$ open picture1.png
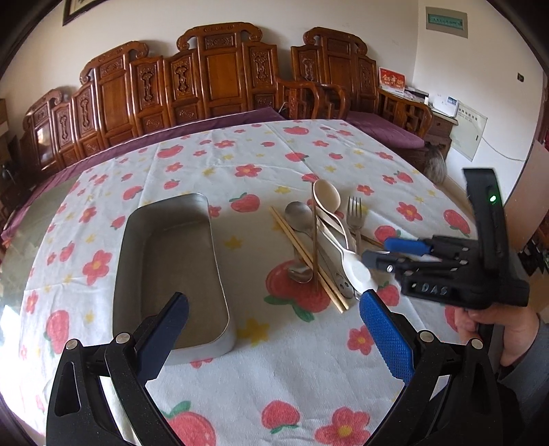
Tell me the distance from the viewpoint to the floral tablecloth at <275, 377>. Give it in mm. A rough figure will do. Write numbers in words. one hundred seventy millimetres
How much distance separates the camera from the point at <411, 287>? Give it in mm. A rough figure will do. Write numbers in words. one hundred thirty-four millimetres
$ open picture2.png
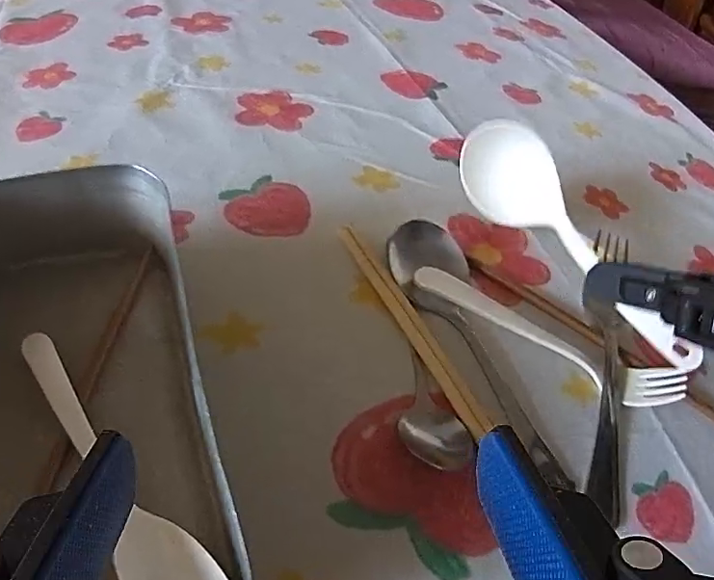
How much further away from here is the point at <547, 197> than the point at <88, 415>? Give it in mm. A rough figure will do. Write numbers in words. eighty-five millimetres
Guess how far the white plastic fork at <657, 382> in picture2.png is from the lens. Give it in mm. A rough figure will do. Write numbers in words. two hundred sixty-seven millimetres
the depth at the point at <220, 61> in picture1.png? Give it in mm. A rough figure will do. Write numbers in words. nine hundred fifteen millimetres
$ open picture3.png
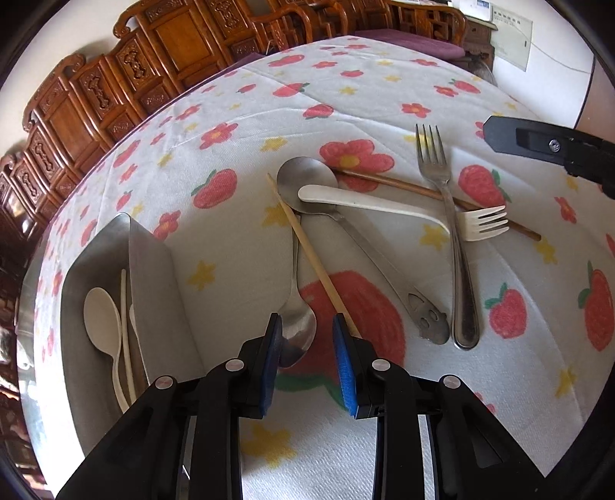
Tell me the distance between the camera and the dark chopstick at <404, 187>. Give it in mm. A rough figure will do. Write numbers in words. one hundred fifty-nine millimetres
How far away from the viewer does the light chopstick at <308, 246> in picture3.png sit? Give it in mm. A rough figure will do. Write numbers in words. one hundred fifty-three millimetres
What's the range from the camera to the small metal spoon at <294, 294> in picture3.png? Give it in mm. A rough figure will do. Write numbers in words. one hundred forty-three millimetres
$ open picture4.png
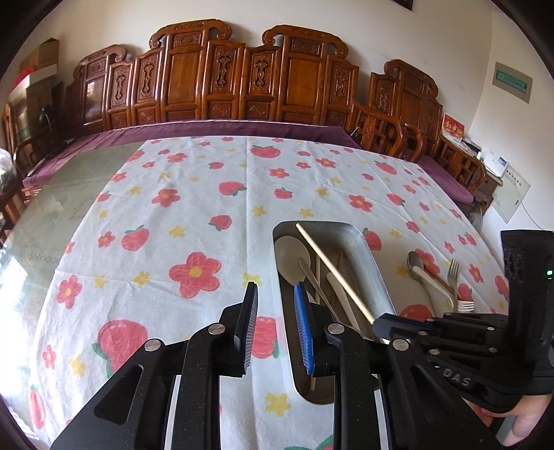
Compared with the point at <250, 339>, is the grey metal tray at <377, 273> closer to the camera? no
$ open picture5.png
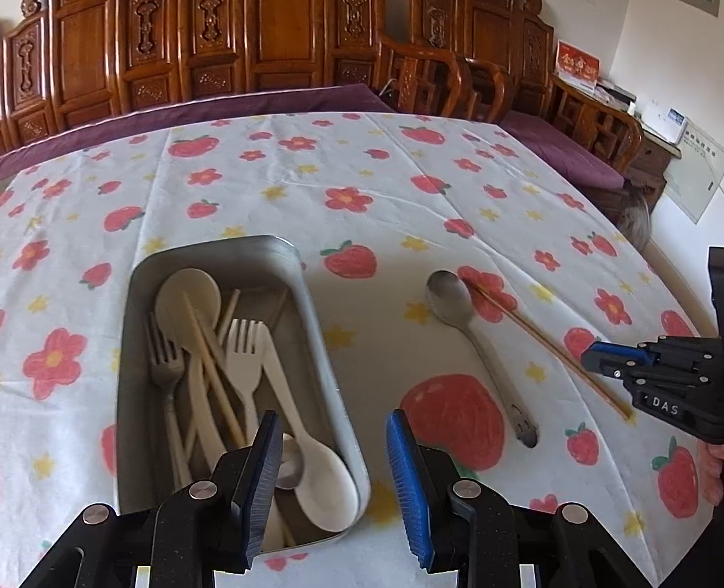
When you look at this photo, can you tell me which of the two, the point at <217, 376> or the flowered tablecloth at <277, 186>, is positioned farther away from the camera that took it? the flowered tablecloth at <277, 186>
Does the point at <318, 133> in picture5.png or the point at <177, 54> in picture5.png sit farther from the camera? the point at <177, 54> in picture5.png
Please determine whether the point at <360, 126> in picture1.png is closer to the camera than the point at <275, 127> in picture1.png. no
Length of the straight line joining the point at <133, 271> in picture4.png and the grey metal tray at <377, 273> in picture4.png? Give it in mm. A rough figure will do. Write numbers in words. three hundred thirteen millimetres
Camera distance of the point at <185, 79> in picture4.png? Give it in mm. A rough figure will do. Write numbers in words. nine hundred five millimetres
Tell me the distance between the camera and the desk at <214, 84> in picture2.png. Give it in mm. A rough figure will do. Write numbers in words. four hundred ten millimetres
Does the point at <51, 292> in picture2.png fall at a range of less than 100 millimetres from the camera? no
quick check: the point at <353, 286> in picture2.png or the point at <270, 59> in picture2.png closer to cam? the point at <353, 286> in picture2.png
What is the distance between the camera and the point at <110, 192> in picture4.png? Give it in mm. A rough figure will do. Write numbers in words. three hundred forty-eight millimetres
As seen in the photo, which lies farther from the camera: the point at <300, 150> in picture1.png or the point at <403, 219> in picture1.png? the point at <300, 150> in picture1.png
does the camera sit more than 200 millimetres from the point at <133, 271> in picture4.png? yes
